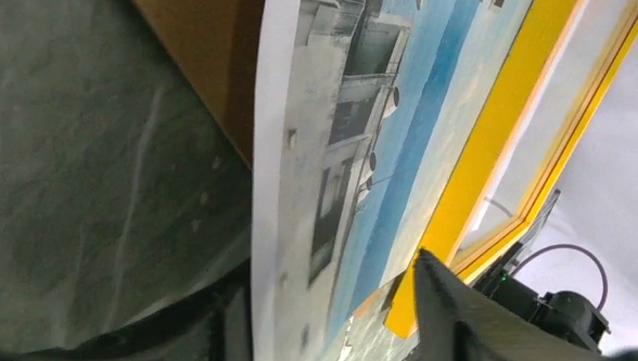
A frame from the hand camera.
<question>How far does the camera sit from the spot at pixel [577, 74] (inches)? Tell me briefly.</question>
<answer>Depth: 16.4 inches.</answer>
<question>Let me check the distance from the spot at pixel [369, 30] to the yellow frame bar at [493, 123]. [inches] Tell me briefly.</question>
<answer>approx 5.5 inches</answer>
<question>What distance is there between the spot at pixel [532, 214] and the spot at pixel [577, 74] (inches)? Tell me briefly.</question>
<answer>Best guess: 7.5 inches.</answer>
<question>what depth is the yellow frame bar at [493, 123] at
[inches] Tell me briefly.</question>
<answer>Estimated at 9.8 inches.</answer>
